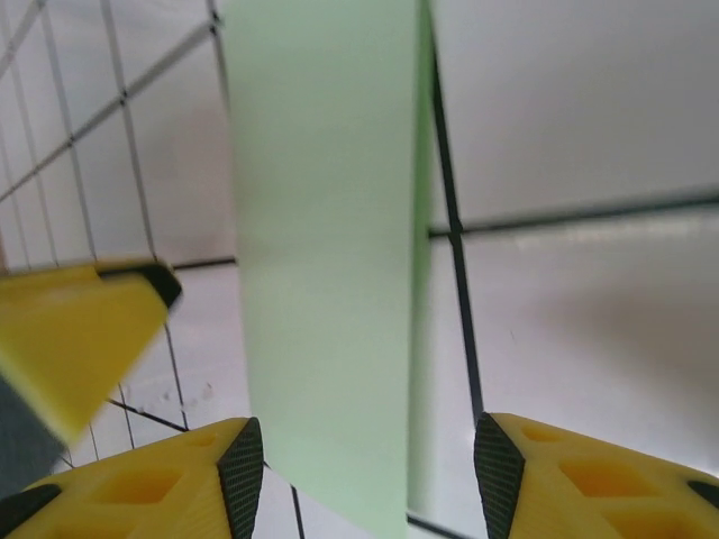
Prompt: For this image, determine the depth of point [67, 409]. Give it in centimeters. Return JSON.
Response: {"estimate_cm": 9.9}

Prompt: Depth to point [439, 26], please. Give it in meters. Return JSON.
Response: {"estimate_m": 0.120}

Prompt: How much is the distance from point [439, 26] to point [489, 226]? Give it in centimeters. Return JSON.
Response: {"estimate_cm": 5.6}

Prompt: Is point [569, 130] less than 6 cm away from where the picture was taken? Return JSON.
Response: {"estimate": false}

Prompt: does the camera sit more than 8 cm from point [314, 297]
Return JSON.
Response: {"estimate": true}

